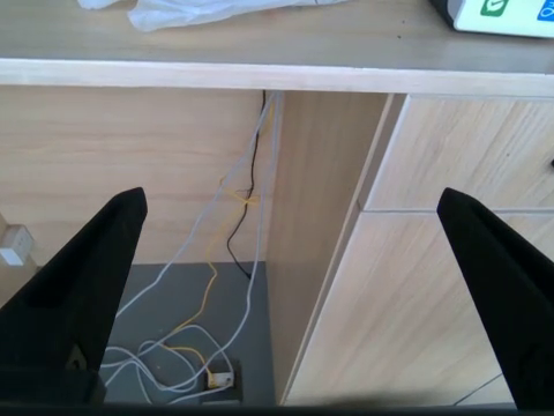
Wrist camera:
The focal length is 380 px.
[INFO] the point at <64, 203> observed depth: 1030 millimetres
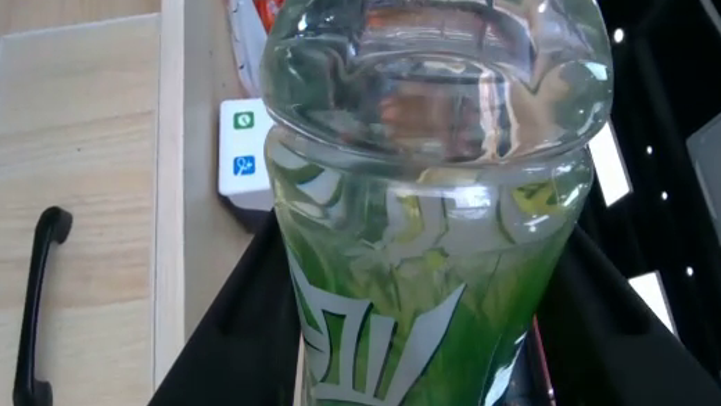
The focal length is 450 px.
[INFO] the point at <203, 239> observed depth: 347 millimetres
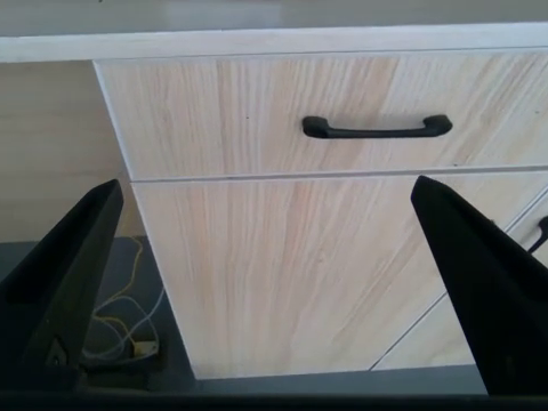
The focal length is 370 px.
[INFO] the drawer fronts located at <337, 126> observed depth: 349 millimetres
